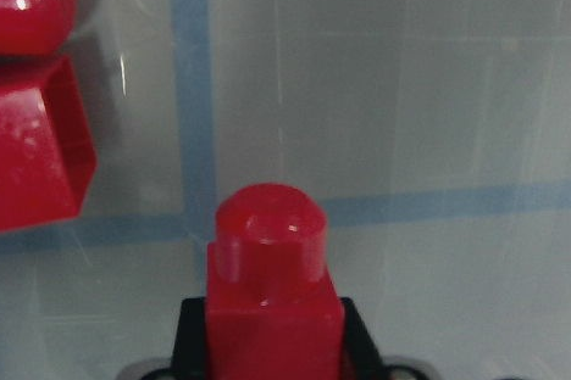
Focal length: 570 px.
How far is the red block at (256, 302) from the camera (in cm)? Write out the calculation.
Physical size ≈ 3.1 cm
Edges: (206, 302), (339, 302)
Apparent size = 339 − 206 = 133 px
Distance from the camera = focal length × physical size ÷ apparent size = 570 × 3.1 ÷ 133 = 13.3 cm
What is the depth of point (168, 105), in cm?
15.5
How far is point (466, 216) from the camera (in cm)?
17.6
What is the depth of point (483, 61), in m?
0.16
